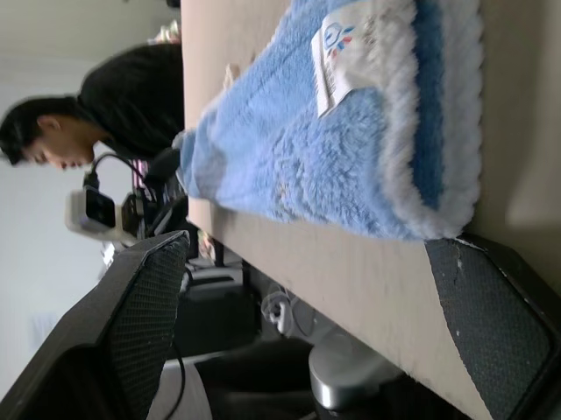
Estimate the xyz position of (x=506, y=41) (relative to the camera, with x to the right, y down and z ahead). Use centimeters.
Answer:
(5.0, -3.7, 7.4)

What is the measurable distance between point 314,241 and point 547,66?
0.402 feet

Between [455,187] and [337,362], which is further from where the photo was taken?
[337,362]

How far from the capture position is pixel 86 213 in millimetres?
345

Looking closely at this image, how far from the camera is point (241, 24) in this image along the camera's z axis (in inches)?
11.55

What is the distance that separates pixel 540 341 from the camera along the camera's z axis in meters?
0.06

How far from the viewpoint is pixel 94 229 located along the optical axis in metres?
0.35

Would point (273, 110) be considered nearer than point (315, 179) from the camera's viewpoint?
No

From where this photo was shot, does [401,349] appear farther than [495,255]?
Yes

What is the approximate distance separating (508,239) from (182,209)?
0.36 metres

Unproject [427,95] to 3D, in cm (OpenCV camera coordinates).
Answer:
(3.5, -2.6, 7.9)

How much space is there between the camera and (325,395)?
0.38 metres

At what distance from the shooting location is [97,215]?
0.35 meters

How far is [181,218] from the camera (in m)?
0.40

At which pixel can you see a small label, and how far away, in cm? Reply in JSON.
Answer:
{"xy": [351, 44], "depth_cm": 8.4}

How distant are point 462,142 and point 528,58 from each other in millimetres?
21

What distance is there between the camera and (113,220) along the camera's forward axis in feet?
1.21

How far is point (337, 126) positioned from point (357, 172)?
15mm
